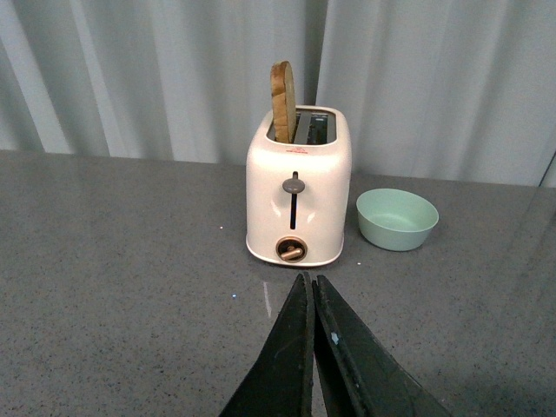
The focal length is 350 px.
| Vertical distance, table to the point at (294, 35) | 0.26 m. |
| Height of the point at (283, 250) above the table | 0.04 m. |
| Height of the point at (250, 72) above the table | 0.20 m. |
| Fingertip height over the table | 0.24 m. |
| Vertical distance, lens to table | 0.31 m. |
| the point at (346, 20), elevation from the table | 0.28 m. |
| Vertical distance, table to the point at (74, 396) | 0.00 m. |
